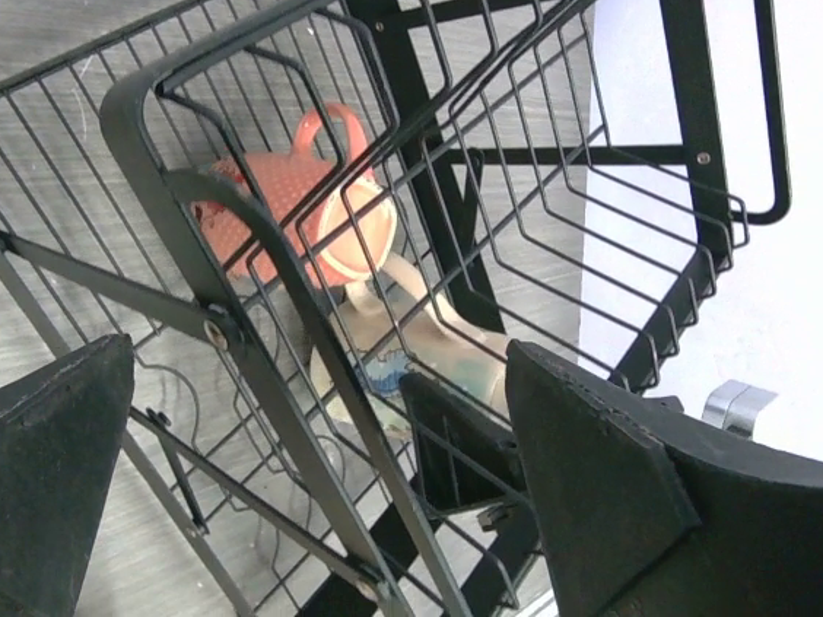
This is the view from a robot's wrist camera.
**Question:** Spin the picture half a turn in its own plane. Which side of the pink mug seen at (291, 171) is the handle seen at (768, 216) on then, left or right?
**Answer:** left

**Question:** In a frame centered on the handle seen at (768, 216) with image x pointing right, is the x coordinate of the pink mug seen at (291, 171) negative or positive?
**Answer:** negative

